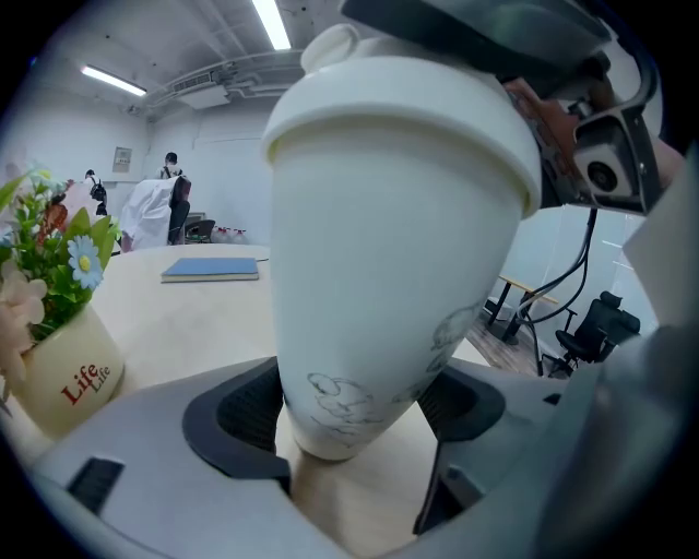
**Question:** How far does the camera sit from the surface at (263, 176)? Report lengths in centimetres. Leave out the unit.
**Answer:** 233.9

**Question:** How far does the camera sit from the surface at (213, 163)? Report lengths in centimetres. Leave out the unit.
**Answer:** 215.5

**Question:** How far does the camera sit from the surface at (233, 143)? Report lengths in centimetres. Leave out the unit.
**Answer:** 209.0

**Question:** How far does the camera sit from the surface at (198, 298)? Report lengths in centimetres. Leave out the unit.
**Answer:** 22.6

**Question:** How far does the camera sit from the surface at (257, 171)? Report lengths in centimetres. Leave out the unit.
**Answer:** 230.6

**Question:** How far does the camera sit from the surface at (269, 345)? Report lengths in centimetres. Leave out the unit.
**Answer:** 18.2

